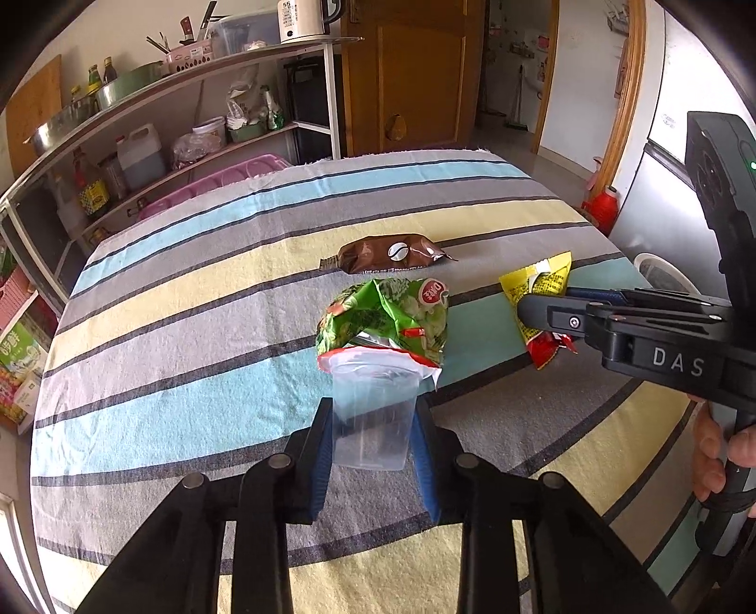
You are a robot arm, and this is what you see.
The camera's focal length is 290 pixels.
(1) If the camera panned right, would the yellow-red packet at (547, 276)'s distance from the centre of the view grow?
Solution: no
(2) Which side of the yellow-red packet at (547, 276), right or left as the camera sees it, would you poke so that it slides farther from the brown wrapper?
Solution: left
